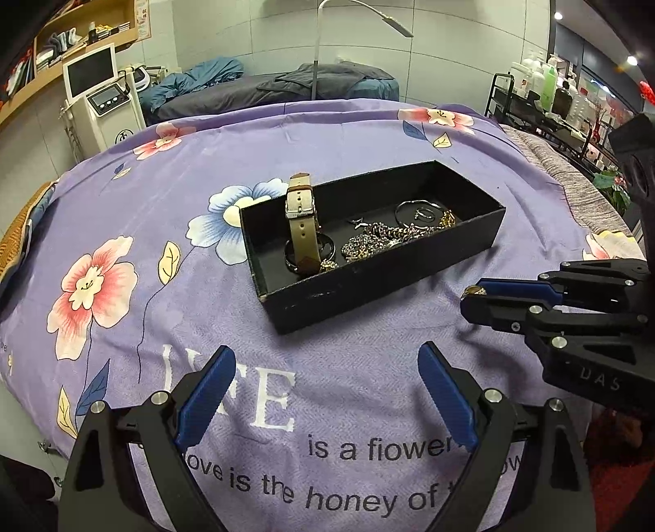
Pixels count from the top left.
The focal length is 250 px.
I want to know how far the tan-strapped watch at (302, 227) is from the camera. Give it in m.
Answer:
0.16 meters, roughly.
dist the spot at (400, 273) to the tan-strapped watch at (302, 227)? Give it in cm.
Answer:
About 7 centimeters apart.
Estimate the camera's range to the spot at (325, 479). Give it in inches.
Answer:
That's 4 inches.
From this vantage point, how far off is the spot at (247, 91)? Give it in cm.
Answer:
That's 81 centimeters.
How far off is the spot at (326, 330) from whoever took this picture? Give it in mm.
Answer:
157 millimeters from the camera.
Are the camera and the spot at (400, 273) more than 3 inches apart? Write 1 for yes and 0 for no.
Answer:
1
